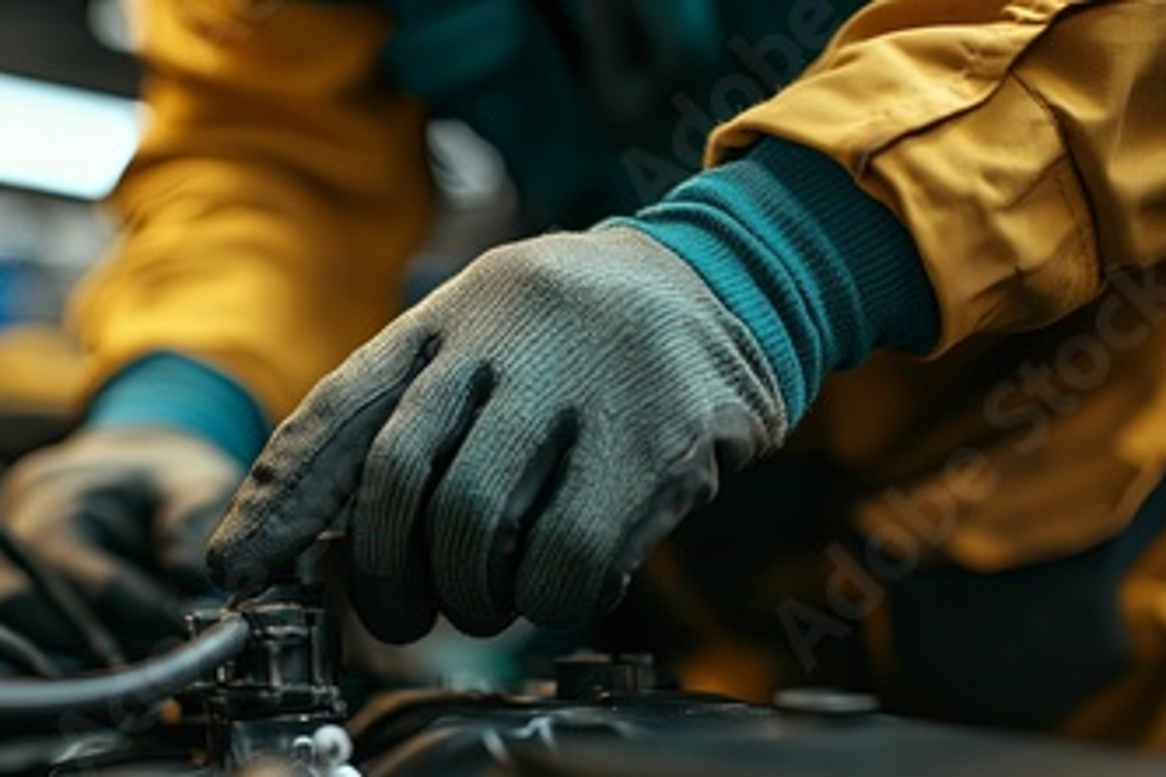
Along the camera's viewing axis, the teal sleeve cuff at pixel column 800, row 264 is 0.599m out.
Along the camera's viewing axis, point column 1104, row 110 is 0.606m out.
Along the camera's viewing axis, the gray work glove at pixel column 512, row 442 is 0.563m out.
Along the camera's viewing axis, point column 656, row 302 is 0.575m out.
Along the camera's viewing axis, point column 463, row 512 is 0.559m out.
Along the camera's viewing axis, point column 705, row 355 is 0.574m out.
